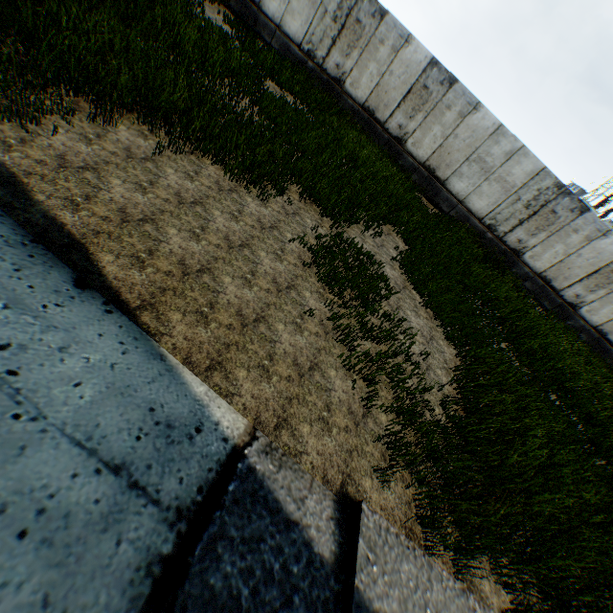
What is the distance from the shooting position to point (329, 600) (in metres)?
2.50

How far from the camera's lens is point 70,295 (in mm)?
2926

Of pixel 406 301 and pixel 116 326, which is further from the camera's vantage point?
pixel 406 301

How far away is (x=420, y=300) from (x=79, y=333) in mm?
6852

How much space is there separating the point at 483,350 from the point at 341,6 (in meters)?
14.1

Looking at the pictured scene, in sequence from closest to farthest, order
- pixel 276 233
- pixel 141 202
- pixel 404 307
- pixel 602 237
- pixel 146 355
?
pixel 146 355 → pixel 141 202 → pixel 276 233 → pixel 404 307 → pixel 602 237

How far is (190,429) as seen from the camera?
2.76 meters

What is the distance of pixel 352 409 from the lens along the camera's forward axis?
166 inches

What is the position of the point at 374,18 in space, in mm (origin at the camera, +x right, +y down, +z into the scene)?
(2660, -11181, 11906)

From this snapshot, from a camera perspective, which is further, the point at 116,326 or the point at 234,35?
the point at 234,35

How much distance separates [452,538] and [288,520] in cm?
227

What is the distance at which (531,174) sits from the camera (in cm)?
1242

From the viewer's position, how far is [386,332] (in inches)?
208

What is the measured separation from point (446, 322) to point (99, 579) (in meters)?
7.18

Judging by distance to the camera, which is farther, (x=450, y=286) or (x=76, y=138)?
(x=450, y=286)

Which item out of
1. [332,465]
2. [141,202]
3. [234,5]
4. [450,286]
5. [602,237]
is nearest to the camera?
[332,465]

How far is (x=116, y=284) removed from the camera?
10.9ft

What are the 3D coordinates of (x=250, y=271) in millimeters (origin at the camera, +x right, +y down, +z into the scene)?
(-853, -532, 4668)

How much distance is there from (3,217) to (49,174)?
92 centimetres

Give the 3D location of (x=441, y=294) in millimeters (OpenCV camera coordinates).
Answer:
(3609, -321, 8219)

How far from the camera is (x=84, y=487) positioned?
6.47 ft

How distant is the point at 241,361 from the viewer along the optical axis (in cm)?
367

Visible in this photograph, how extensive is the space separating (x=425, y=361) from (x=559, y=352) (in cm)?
859
